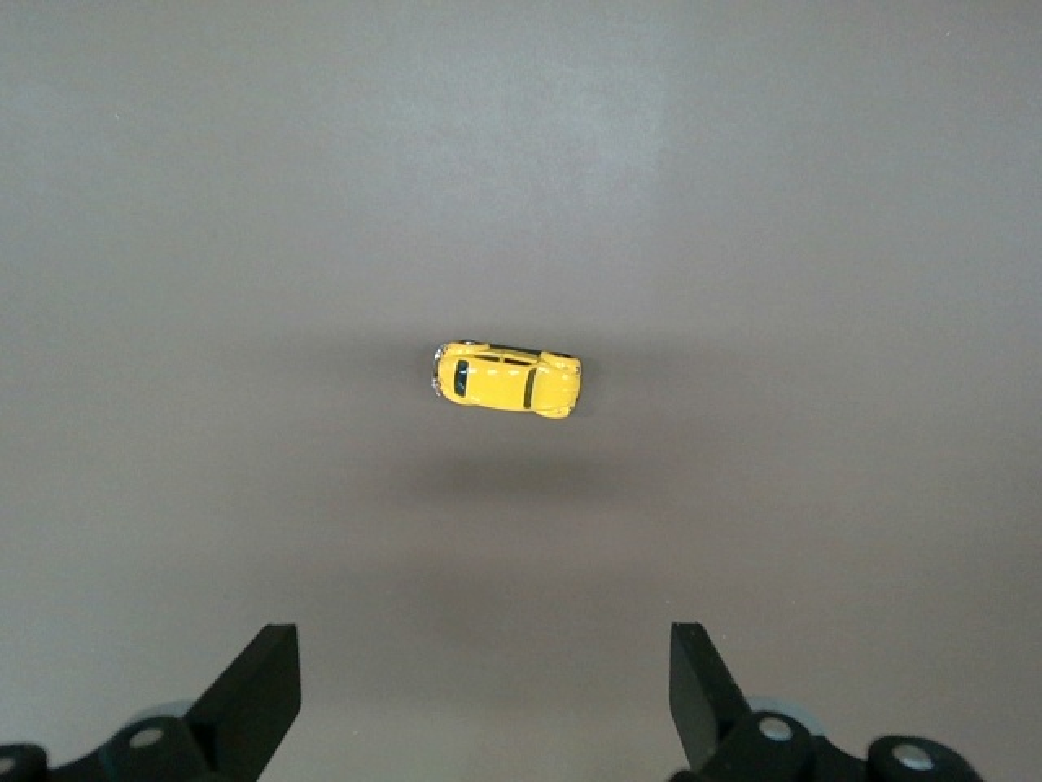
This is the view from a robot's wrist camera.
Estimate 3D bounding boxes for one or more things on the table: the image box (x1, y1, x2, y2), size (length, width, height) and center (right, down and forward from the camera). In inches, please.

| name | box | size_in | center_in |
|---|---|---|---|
| yellow toy car | [433, 340, 581, 419] | [4.1, 1.8, 1.4] | [-0.4, -0.4, 18.2] |

